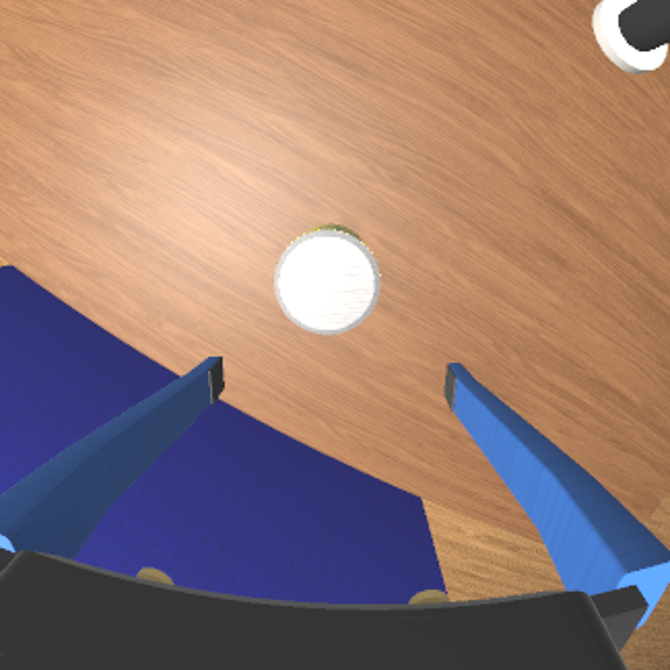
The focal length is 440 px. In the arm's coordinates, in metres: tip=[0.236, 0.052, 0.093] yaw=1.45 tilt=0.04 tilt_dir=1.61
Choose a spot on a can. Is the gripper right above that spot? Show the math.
Can: pixel (326, 281)
Spot straight below the gripper: (336, 307)
Offset right in the image ≈ -0.006 m
Offset up in the image ≈ 0.015 m
Image right, in the arm's axes = (cos(yaw), sin(yaw)) = (cos(1.45), sin(1.45)) = (0.121, 0.993)
Image up, in the arm's axes = (-sin(yaw), cos(yaw)) = (-0.993, 0.121)
Move = offset right × image right + offset up × image up = -0.006 × (0.121, 0.993) + 0.015 × (-0.993, 0.121) = (-0.016, -0.004) m
New position = tip + move = (0.236, 0.052) + (-0.016, -0.004) = (0.220, 0.048) m
Length of the move = √((-0.016)² + (-0.004)²) = 0.016 m
Lined up (within 0.02 m)? 0.016 < 0.02, so yes
